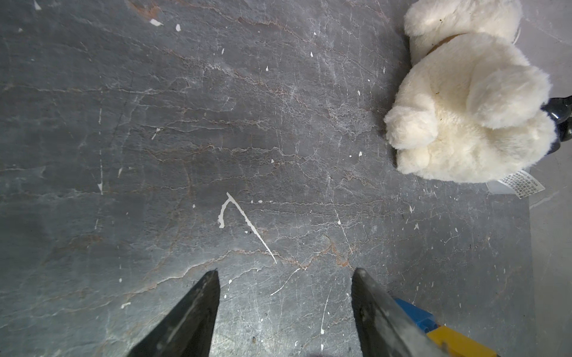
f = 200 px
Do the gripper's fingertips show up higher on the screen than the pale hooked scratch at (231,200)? no
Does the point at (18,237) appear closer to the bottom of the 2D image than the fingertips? no
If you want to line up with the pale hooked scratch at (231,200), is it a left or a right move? left
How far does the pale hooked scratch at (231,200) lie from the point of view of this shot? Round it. 16 cm
